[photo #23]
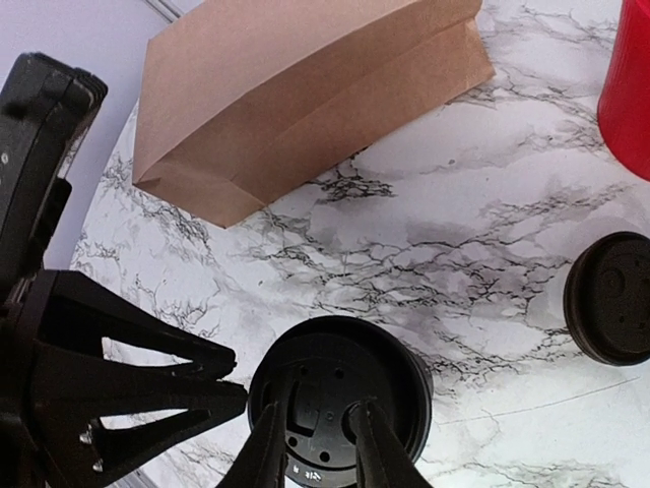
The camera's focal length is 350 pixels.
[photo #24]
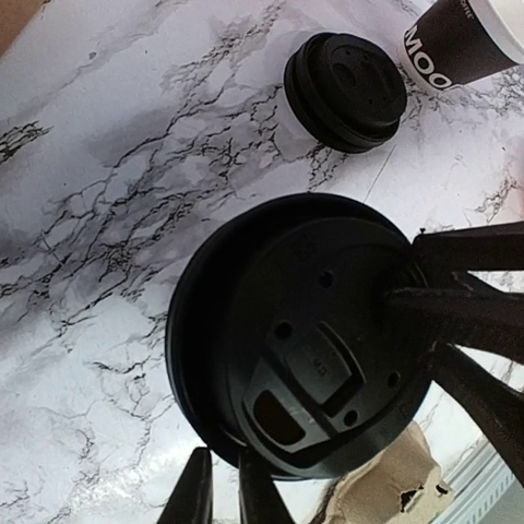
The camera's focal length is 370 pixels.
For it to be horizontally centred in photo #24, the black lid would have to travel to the left.
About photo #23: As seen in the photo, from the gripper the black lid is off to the right.
